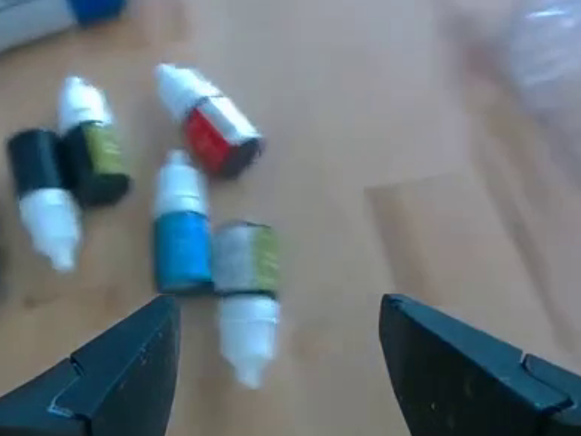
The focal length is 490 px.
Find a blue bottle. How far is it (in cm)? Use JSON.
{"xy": [181, 222], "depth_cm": 15.2}
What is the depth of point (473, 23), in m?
0.195
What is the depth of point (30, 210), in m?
0.154
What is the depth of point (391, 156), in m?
0.176
